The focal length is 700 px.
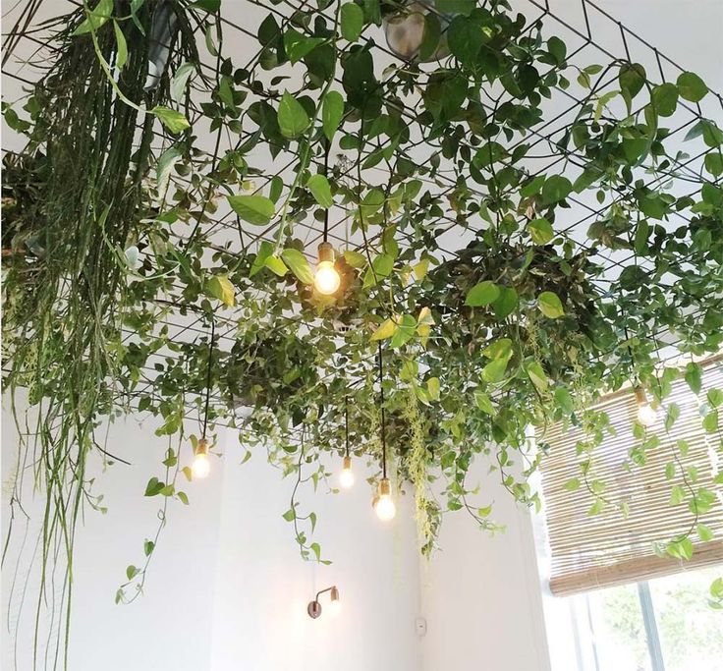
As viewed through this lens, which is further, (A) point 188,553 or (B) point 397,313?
(A) point 188,553

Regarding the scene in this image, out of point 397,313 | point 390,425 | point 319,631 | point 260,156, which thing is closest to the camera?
point 397,313

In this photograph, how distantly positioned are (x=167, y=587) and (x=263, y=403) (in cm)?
145

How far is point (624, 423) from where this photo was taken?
3.29m

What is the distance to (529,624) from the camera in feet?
11.2

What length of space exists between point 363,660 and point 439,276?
9.54ft

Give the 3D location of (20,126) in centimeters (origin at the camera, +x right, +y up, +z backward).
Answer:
(-57, 35, -117)

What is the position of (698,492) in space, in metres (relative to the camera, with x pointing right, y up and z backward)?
(0.94, -0.44, -1.96)

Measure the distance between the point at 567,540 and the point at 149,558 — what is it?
6.41ft

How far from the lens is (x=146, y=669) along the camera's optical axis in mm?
2895

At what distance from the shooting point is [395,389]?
2.06m

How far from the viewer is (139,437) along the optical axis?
3.21 m

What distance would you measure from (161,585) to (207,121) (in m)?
2.11

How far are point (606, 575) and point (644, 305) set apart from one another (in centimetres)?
185

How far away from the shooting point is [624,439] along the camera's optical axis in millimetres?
3281

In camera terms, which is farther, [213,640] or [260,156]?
[213,640]

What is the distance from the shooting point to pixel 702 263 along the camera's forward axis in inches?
64.9

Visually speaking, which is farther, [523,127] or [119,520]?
[119,520]

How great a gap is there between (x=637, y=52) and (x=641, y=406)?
91 centimetres

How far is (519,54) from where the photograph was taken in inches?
39.6

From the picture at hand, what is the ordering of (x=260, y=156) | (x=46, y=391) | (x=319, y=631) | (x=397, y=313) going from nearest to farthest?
(x=46, y=391)
(x=397, y=313)
(x=260, y=156)
(x=319, y=631)

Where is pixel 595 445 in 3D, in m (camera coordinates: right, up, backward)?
(0.71, -0.33, -2.12)

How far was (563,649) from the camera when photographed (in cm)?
331
